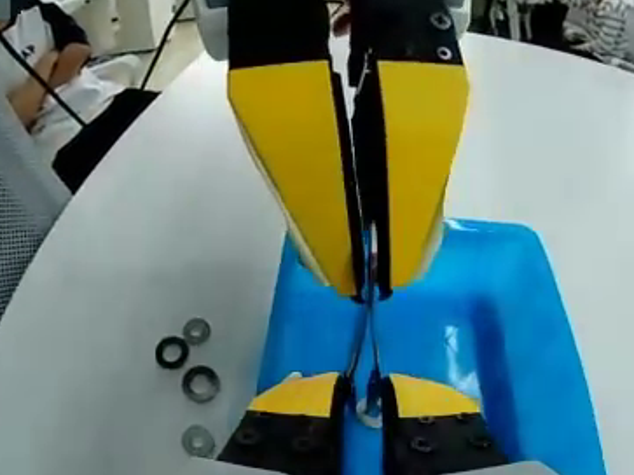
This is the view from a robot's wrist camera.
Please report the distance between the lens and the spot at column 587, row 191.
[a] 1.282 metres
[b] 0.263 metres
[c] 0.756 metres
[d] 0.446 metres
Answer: b
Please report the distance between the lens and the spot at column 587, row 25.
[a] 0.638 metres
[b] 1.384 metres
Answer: b
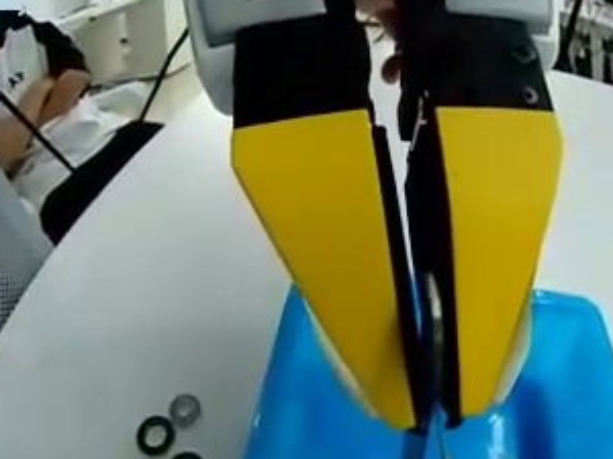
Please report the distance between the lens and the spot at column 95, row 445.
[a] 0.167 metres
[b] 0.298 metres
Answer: a
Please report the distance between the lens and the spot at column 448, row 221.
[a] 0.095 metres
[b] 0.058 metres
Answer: b
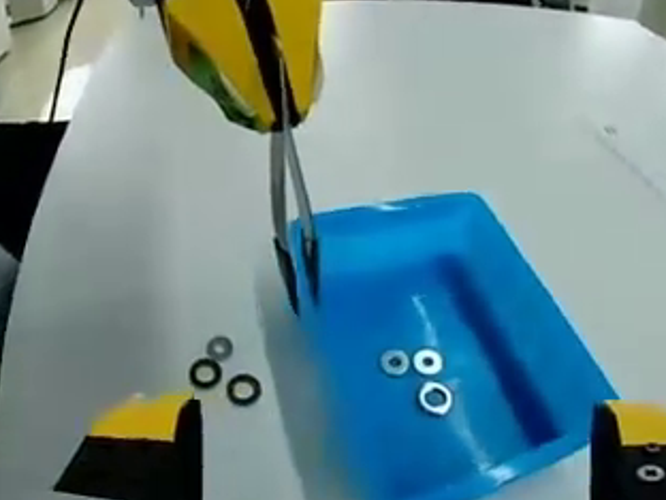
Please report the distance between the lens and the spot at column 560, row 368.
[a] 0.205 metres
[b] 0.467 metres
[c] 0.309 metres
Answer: a
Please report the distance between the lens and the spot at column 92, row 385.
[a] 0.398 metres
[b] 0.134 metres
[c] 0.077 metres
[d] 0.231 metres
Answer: d
